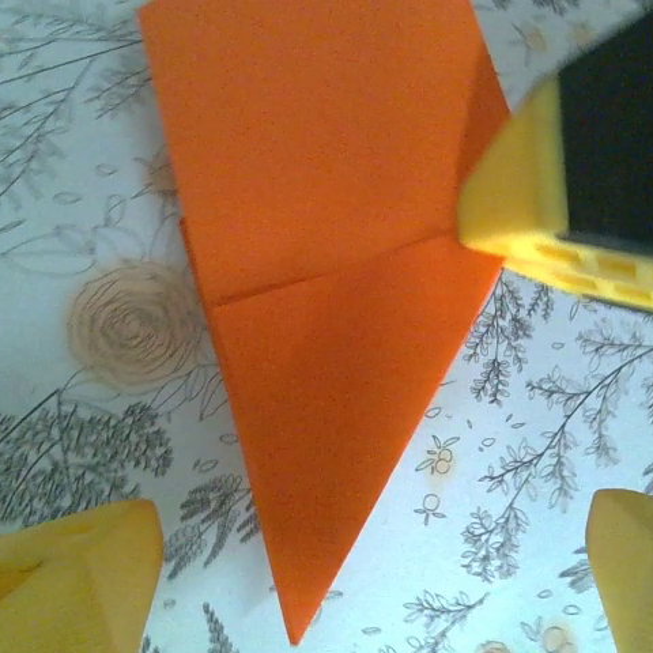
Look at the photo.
1. Figure out the distance from the fingertips to the paper at pixel (327, 135). (in centimetres) Roughly is fine.
10
